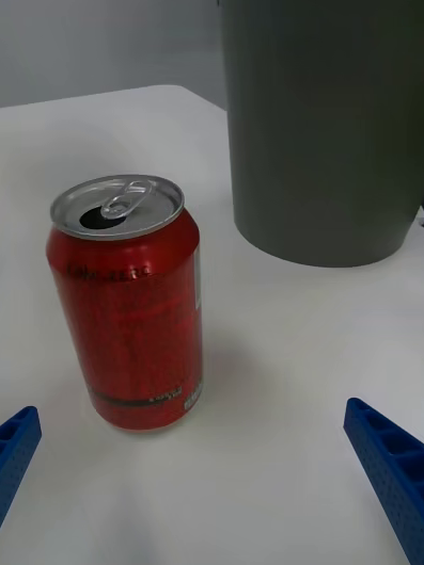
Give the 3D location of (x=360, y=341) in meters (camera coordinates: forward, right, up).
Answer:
(0.287, 0.100, -0.040)

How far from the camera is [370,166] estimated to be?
291 millimetres

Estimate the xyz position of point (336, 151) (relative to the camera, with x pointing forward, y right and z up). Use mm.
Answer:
(288, 84, 88)

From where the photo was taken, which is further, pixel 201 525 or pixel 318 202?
pixel 318 202

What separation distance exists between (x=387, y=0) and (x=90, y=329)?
0.23 meters

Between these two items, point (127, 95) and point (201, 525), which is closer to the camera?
point (201, 525)

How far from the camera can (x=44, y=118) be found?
69.0 centimetres

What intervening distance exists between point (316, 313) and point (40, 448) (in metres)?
0.20

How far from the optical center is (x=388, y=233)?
1.115 feet

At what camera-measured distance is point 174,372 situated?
0.21 metres

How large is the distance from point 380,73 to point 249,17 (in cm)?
8.9

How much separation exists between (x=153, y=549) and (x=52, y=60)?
149.5cm

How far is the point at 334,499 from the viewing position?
20.4 centimetres

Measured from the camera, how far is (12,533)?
0.611ft

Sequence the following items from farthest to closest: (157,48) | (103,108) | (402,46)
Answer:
(157,48), (103,108), (402,46)

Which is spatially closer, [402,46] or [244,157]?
[402,46]

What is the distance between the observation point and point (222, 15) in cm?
29.7

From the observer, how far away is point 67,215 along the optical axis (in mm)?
179

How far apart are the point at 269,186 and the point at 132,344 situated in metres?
0.19

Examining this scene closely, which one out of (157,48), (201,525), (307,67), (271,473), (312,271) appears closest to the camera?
(201,525)

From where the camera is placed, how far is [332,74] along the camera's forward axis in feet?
0.85

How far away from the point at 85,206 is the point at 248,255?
20.5 centimetres

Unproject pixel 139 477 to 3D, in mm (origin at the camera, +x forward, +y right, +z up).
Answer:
(211, -37, -100)
